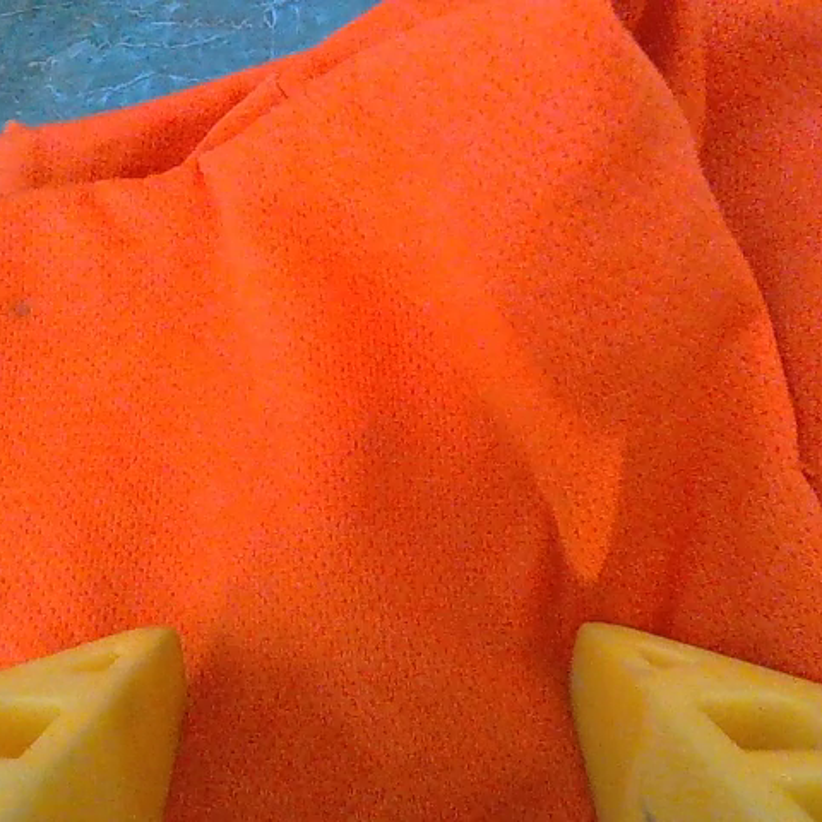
Estimate how much forward motion is left before the fingertips draw level with the creased orange cloth at [386, 343]. (in centimetres) Number only.

3.3

I want to point straight at the creased orange cloth at [386, 343]. In my camera view, up or down?

up

